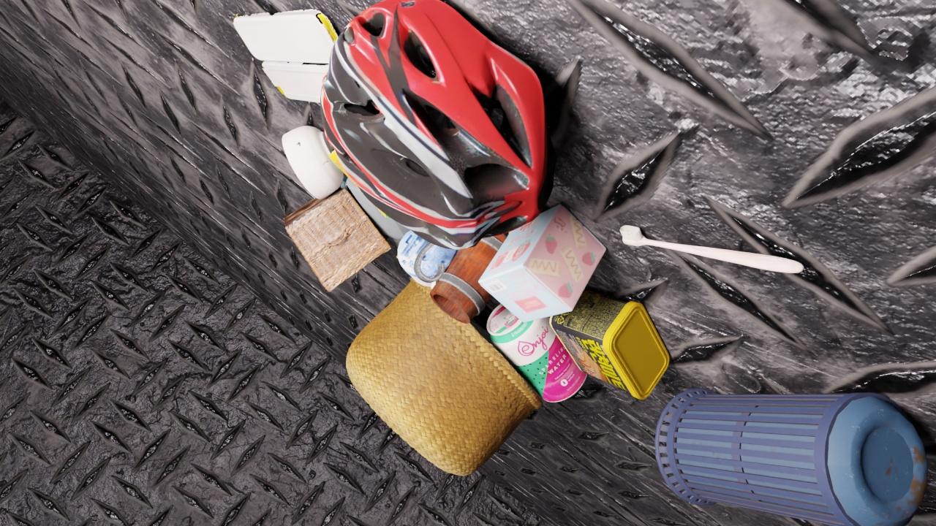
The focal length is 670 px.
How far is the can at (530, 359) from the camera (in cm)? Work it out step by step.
Endpoints: (498, 305), (576, 393)
Real span: about 17.6 cm
Span in the image = sqrt((576 - 498)^2 + (393 - 305)^2) = 118 px
Depth = focal length * real span / span in the image = 670 * 17.6 / 118 = 99.9 cm
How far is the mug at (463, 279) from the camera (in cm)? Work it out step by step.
Endpoints: (503, 235), (455, 319)
Real span: about 12.9 cm
Span in the image = sqrt((503 - 455)^2 + (319 - 235)^2) = 97 px
Depth = focal length * real span / span in the image = 670 * 12.9 / 97 = 89.1 cm
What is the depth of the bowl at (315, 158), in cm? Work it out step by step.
Endpoints: (295, 127), (328, 196)
Real span: about 10.9 cm
Span in the image = sqrt((328 - 295)^2 + (196 - 127)^2) = 76 px
Depth = focal length * real span / span in the image = 670 * 10.9 / 76 = 96.1 cm
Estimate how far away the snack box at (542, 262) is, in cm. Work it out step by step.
Endpoints: (581, 223), (508, 310)
Real span: about 12.6 cm
Span in the image = sqrt((581 - 508)^2 + (310 - 223)^2) = 114 px
Depth = focal length * real span / span in the image = 670 * 12.6 / 114 = 74.1 cm
